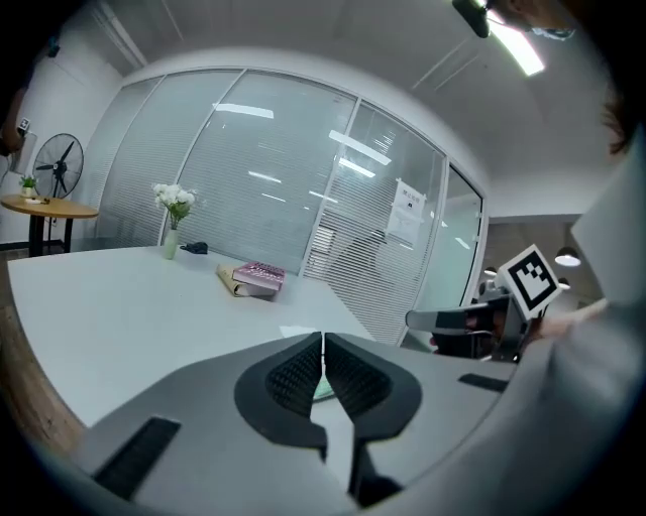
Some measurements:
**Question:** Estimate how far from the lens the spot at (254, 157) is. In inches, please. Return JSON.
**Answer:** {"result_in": 35.6}

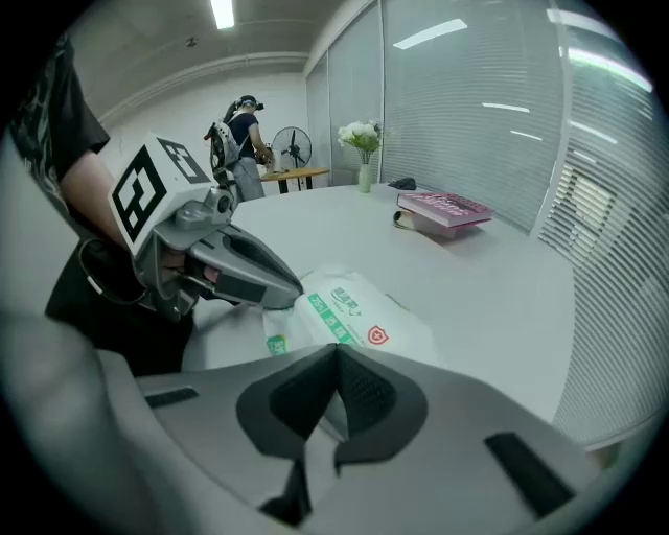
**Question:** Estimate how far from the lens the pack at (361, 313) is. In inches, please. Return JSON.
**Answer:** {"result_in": 5.2}

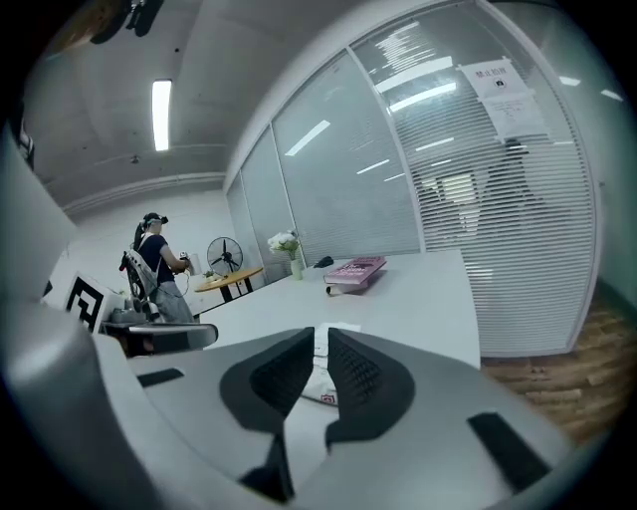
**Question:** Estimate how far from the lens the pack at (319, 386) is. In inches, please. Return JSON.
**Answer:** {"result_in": 6.4}

